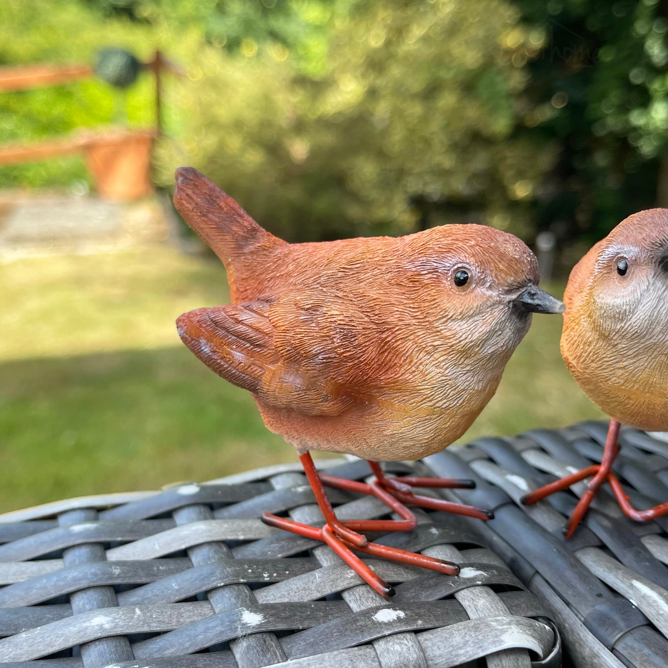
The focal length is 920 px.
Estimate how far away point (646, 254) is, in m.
0.262
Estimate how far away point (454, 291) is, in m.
0.256
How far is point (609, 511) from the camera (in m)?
0.307
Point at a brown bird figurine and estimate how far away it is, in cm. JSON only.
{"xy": [364, 348], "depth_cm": 26.2}
